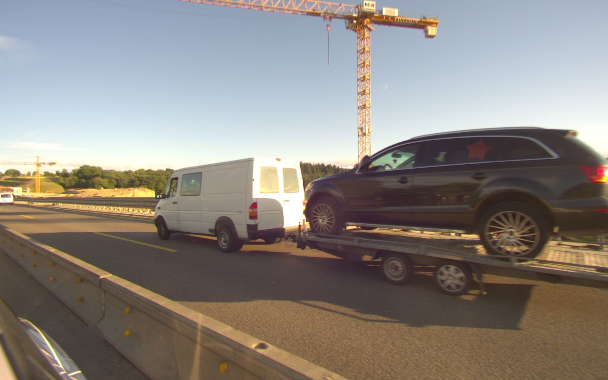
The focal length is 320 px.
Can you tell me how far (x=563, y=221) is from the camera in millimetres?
3581

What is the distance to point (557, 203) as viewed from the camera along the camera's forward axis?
363cm

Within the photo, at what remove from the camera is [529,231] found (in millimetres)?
3854

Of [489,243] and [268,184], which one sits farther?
[268,184]

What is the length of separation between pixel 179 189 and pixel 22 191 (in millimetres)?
79726

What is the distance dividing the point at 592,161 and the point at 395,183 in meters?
2.31

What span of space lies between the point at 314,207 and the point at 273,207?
876 mm

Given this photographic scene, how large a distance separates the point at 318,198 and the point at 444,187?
9.45 ft

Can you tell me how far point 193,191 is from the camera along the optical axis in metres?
8.92

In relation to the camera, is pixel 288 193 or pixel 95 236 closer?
pixel 288 193

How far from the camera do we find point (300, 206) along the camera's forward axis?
21.1 ft

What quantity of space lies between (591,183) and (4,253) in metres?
11.3

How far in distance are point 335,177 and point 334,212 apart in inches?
34.2

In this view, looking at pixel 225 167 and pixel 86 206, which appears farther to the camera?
pixel 86 206

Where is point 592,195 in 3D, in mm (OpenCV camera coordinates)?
(3219, 73, 3472)

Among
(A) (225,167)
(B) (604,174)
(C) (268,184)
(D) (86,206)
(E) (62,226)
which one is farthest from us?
(D) (86,206)

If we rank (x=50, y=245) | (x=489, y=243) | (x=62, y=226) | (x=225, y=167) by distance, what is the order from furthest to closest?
(x=62, y=226) > (x=50, y=245) > (x=225, y=167) > (x=489, y=243)

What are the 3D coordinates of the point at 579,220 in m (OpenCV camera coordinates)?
(3.14, 0.34, 3.54)

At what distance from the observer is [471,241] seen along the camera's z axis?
5291mm

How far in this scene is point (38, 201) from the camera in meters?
46.5

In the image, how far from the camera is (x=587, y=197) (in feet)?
11.4

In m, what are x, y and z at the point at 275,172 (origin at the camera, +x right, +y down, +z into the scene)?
(-0.51, -0.34, 6.74)

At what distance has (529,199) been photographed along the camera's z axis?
12.4 feet
